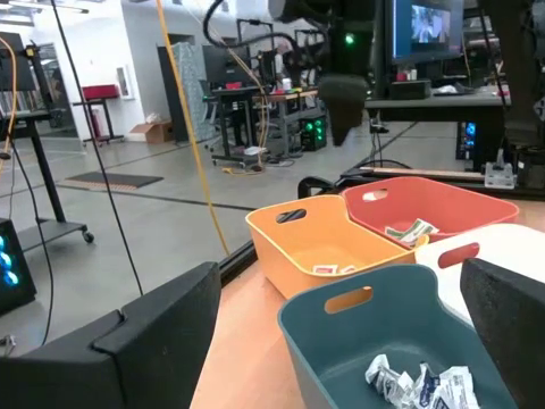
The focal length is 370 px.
The distance from the camera to the spot at pixel [157, 33] is 500 centimetres.
The distance from the camera to the spot at pixel [387, 280] is 32 centimetres.
The distance from the camera to the spot at pixel [170, 117] is 523 centimetres.
The distance from the camera to the spot at pixel [59, 288] is 193 centimetres.
The distance from the camera to the spot at pixel [123, 265] is 208 centimetres.
